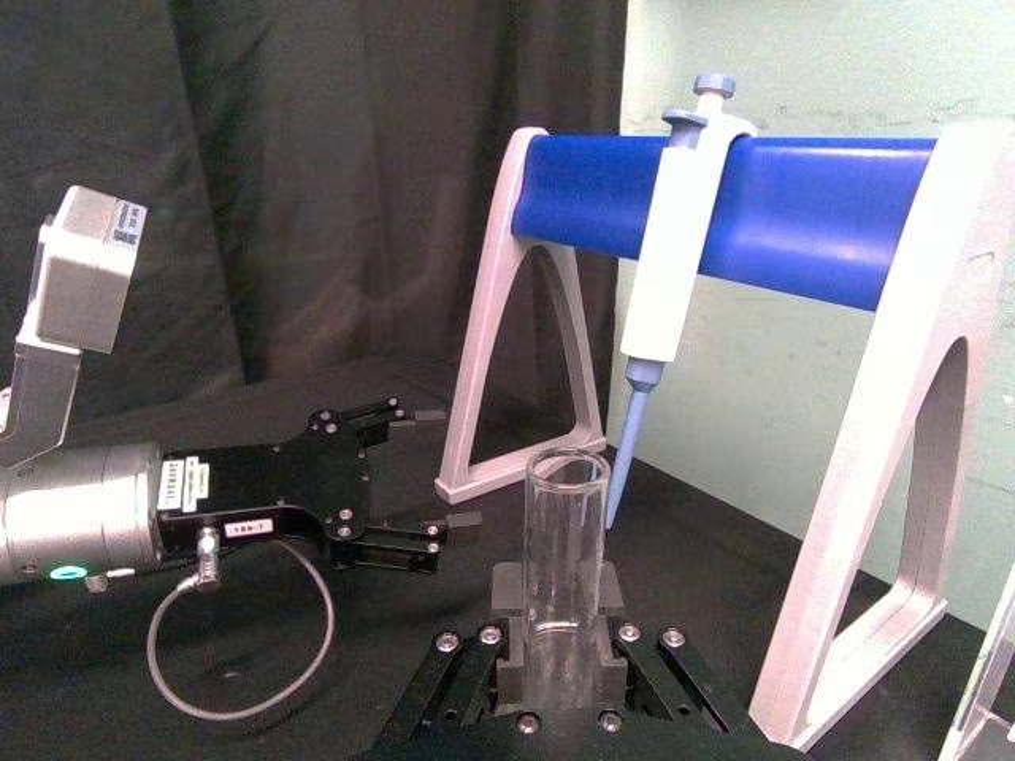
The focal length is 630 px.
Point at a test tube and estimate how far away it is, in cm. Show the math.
Location: (568, 682)
Opposite edges: (523, 577), (598, 580)
Apparent span = √((598 − 523)² + (580 − 577)²) = 75 px
Physical span ≈ 1.6 cm
Distance = focal length × physical span / apparent span = 630 × 1.6 / 75 = 13.4 cm
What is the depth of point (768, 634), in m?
0.382
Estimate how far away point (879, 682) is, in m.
0.338
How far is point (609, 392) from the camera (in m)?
0.998
